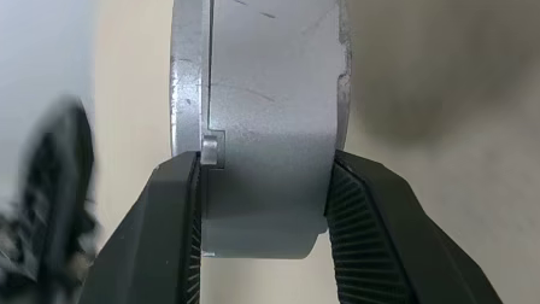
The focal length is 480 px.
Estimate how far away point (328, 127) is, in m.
0.087
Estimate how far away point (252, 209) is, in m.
0.092
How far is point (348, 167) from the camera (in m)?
0.083
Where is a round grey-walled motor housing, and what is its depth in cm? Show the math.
Location: (260, 35)
Opposite edges: (170, 77), (348, 82)
Size in the image = √((348 − 170)² + (82 − 77)²) = 178 px
True size ≈ 3.5 cm
Depth = focal length × true size ÷ size in the image = 480 × 3.5 ÷ 178 = 9.4 cm
